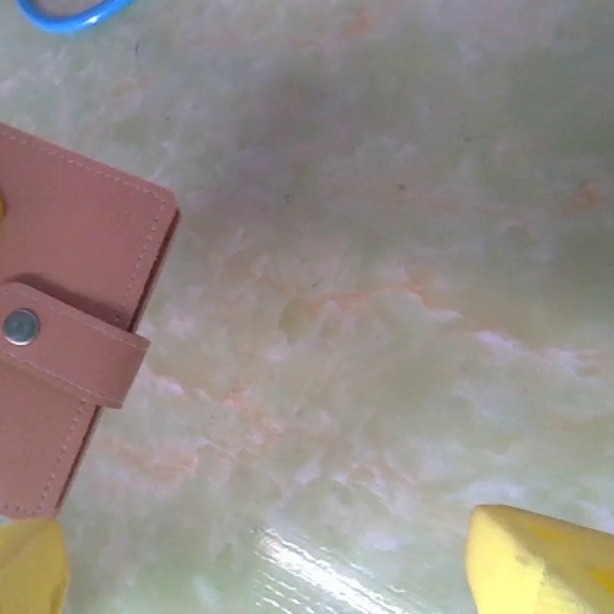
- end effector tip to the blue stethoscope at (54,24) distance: 36 centimeters.
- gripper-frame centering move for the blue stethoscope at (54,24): Left: 13 centimeters, up: 9 centimeters.
